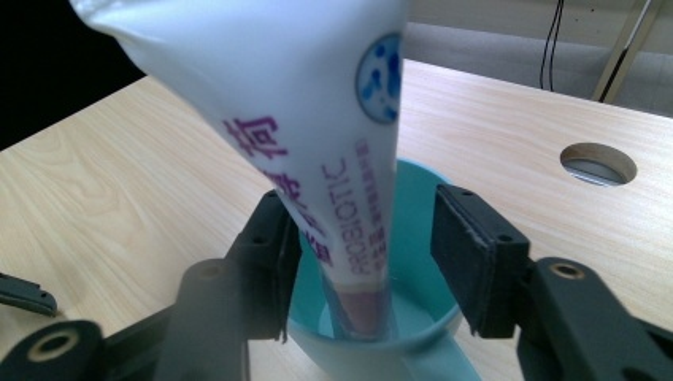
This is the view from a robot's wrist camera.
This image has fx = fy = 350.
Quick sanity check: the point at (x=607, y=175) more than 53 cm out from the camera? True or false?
false
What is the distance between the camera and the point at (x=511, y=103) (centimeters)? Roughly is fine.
33 cm
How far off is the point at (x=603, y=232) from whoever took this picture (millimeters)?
226 mm
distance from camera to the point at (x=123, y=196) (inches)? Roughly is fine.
13 in
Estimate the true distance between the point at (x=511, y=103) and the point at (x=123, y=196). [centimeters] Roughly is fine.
38 cm
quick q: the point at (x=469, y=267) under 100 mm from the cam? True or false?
true
